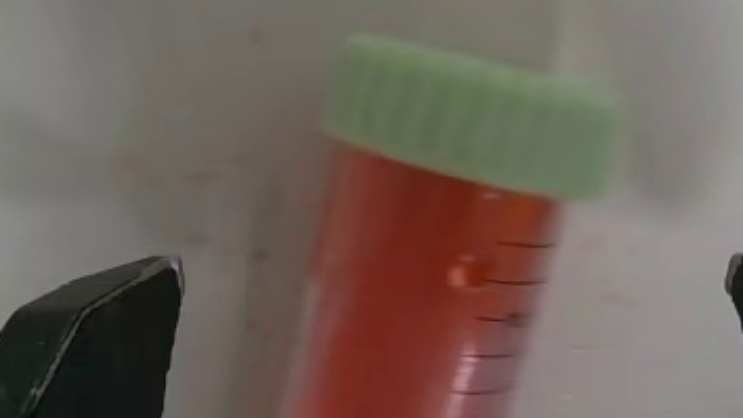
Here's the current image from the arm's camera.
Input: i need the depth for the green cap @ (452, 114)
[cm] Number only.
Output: 9
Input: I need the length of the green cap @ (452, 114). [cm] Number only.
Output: 3
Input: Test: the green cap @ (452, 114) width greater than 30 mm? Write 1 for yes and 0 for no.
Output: 0
